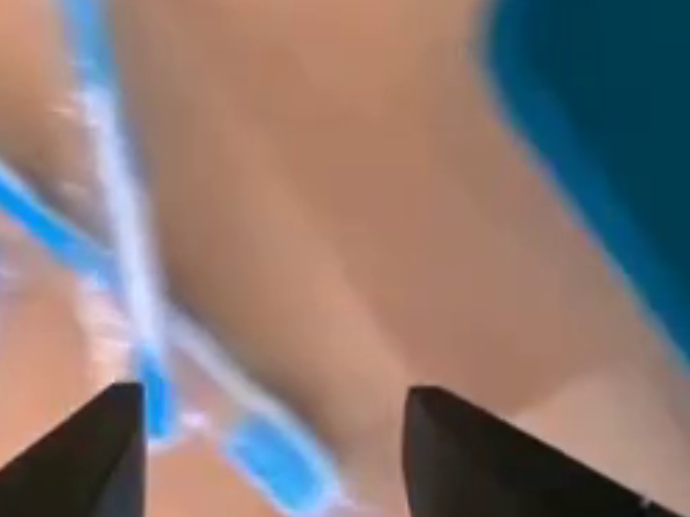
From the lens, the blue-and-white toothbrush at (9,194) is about 198 mm away.
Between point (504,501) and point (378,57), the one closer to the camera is point (504,501).
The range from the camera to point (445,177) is 204 mm.
